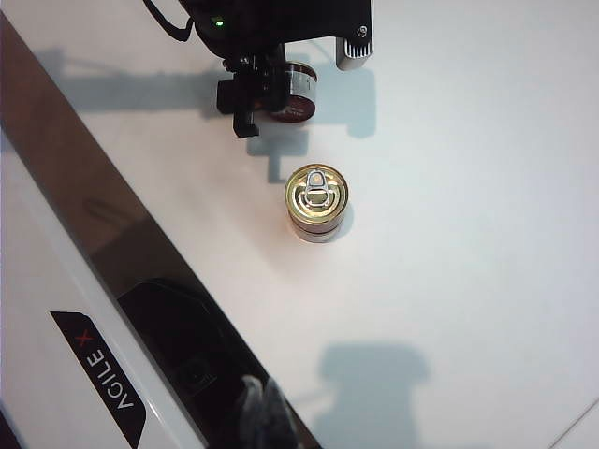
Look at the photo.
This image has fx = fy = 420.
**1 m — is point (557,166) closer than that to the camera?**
Yes.

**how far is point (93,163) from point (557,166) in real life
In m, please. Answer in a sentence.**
The Euclidean distance from point (557,166) to point (93,163) measures 0.479 m.

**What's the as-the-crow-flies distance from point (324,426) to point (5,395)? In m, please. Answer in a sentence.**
A straight line from point (324,426) to point (5,395) would be 0.289 m long.

